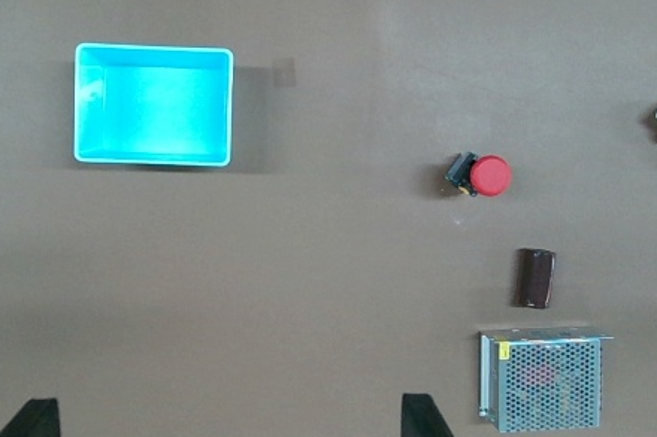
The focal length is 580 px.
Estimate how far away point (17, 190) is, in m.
0.607
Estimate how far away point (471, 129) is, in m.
0.620
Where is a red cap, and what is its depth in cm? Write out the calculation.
Location: (490, 176)
Edge pixels: (476, 190), (505, 161)
Apparent span = √((505 - 476)² + (190 - 161)²) = 41 px
Actual span ≈ 4.0 cm
Depth = focal length · actual span / apparent span = 580 · 4.0 / 41 = 56.6 cm
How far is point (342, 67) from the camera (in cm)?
60.9
